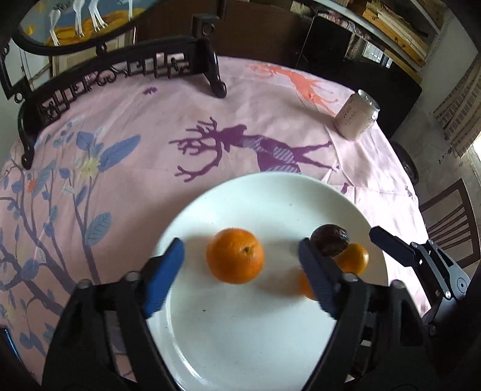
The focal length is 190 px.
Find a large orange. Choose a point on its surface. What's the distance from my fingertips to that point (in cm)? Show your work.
Where the fingertips would meet: pixel (240, 239), depth ~ 13.1 cm
Large orange: pixel (235, 256), depth ~ 12.7 cm
Ahead = object depth - fingertip depth = 12.7 - 13.1 = -0.4 cm
Right of the fingertips ~ -0.3 cm
Down from the fingertips ~ 1.2 cm
Distance = sqrt(ahead**2 + right**2 + down**2) = sqrt((-0.4)**2 + (-0.3)**2 + 1.2**2) = 1.3 cm
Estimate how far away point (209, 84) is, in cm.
29.5
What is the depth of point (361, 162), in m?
0.27
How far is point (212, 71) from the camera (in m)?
0.26
